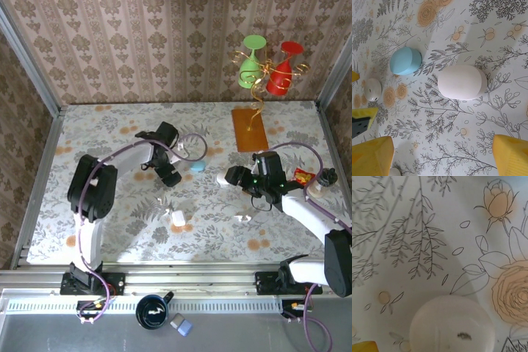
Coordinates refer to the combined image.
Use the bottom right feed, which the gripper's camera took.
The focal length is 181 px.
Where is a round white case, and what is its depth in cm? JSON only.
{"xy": [451, 334], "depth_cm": 9.5}
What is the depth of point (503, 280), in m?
0.107
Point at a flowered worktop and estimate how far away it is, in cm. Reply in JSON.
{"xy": [380, 227], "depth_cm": 10.8}
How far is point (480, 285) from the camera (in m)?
0.109
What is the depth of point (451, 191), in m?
0.099
